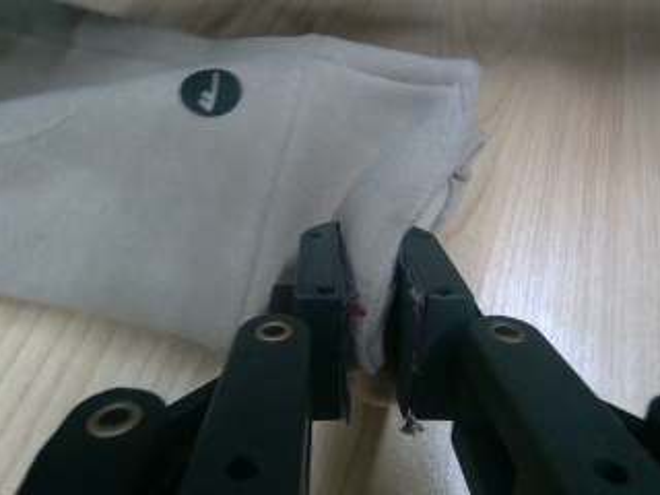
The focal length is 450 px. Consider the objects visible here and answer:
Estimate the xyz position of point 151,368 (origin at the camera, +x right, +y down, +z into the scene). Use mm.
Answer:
(-41, 27, 101)

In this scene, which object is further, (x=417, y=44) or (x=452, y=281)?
(x=417, y=44)

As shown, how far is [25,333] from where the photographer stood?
0.381 ft

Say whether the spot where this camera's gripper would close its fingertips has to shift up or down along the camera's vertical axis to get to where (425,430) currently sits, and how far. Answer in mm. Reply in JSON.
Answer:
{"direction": "down", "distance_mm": 33}

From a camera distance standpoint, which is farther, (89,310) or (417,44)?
(417,44)

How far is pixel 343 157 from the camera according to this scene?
129 millimetres

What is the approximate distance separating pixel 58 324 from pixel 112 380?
2.2 cm

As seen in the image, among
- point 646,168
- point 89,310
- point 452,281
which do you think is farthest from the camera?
point 646,168

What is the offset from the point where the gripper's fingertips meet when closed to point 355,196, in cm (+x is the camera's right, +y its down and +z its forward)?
(-0.1, -2.0, 0.1)

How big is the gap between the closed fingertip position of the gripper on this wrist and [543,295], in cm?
4.9

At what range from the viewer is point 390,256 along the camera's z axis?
93 mm

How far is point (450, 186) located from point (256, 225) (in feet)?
0.176

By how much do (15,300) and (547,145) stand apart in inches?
6.18

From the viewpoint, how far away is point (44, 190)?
0.407 feet

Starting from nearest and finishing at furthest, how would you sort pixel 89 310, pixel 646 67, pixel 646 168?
pixel 89 310 < pixel 646 168 < pixel 646 67

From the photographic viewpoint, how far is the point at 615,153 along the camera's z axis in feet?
0.463

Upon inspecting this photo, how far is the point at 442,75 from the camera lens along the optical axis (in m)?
0.141

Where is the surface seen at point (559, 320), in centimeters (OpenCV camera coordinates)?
(5.9, 1.9, 11.6)

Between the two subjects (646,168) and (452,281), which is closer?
(452,281)

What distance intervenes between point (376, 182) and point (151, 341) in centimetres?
6.6

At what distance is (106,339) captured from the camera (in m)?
0.112

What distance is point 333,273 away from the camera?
0.085 meters

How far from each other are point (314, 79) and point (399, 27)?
5.2 cm

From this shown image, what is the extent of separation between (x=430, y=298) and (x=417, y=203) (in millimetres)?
34

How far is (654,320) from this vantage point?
4.54 inches

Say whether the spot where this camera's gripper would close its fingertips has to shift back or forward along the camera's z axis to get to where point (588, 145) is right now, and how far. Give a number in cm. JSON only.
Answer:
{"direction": "forward", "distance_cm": 2.9}

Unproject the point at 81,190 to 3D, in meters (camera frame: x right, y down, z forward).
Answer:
(-0.070, -0.016, 0.124)
